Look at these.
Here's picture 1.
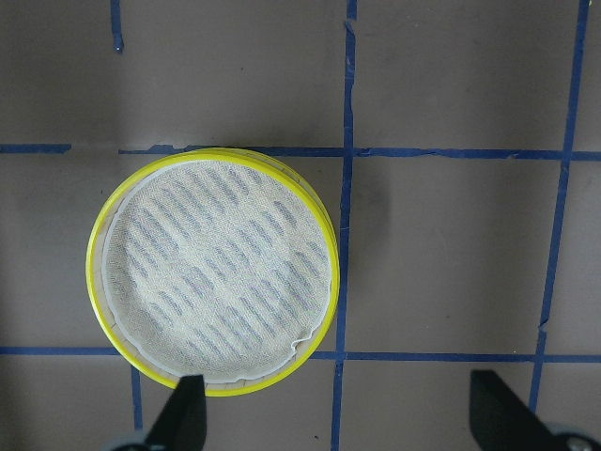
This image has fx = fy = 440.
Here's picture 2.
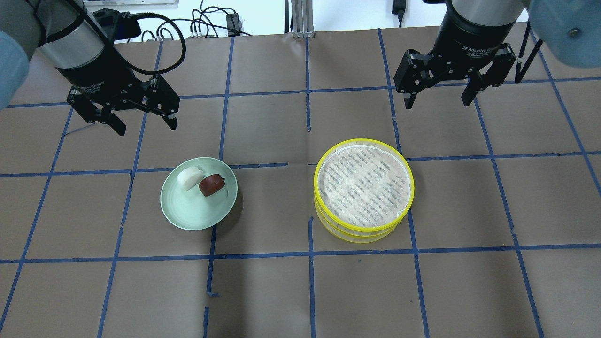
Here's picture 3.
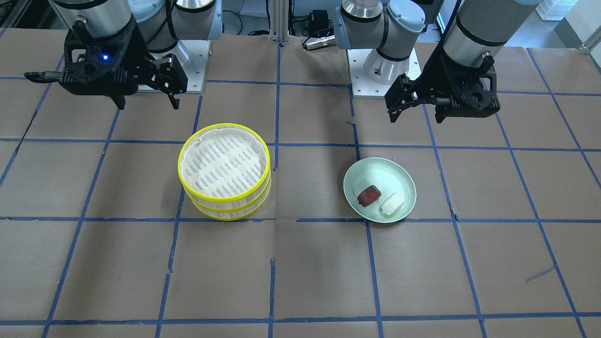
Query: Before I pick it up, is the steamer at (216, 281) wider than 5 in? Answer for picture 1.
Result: yep
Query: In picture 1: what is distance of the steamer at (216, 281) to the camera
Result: around 16 in
